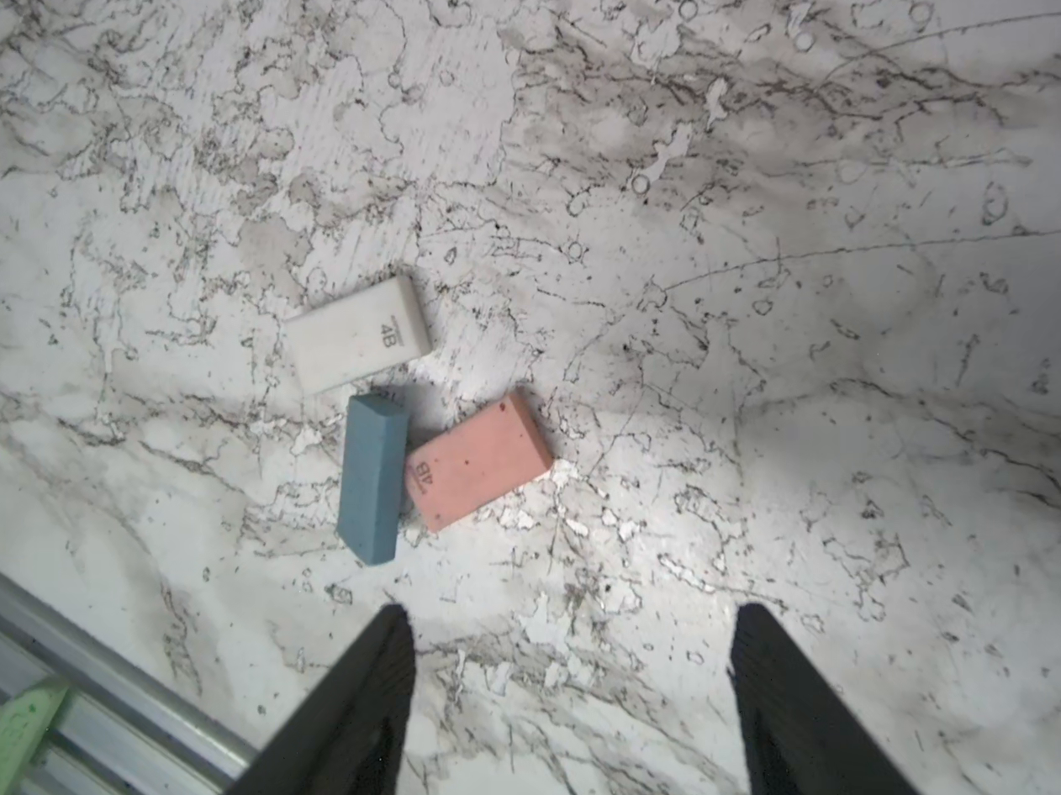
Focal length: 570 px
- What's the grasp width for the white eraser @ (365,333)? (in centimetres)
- About 2.4 cm.
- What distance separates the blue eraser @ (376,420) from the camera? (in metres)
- About 0.175 m.
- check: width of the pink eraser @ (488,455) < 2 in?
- Yes.
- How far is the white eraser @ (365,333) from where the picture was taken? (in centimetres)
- About 18.1 cm.
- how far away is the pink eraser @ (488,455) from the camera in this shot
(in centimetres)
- About 17.5 cm.
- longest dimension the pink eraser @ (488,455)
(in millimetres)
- About 46 mm.
